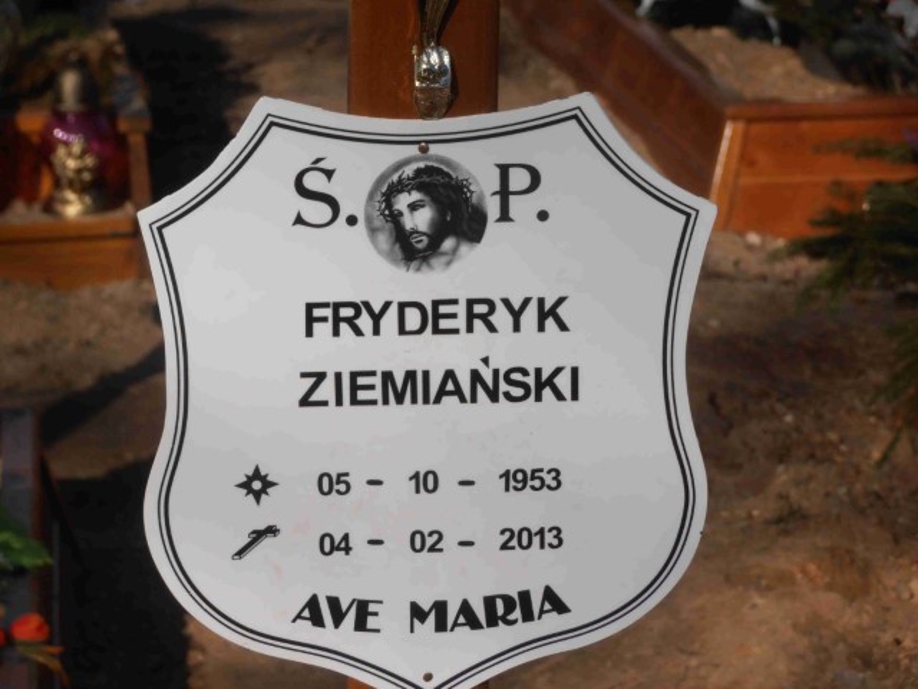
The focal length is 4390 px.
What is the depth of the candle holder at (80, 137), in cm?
710.0
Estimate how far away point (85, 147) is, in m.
7.037
